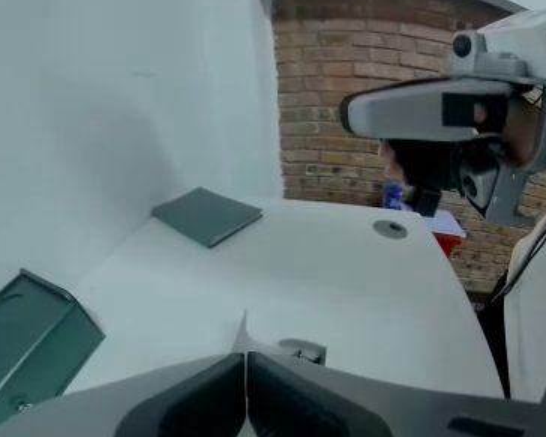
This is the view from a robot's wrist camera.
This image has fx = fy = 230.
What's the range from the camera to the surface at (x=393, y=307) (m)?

0.280 m

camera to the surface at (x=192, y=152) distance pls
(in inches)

26.6 in

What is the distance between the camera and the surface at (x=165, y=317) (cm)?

26.2 cm

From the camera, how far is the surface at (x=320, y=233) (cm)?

44.4 cm

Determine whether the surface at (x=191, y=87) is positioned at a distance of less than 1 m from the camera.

Yes

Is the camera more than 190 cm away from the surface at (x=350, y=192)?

No

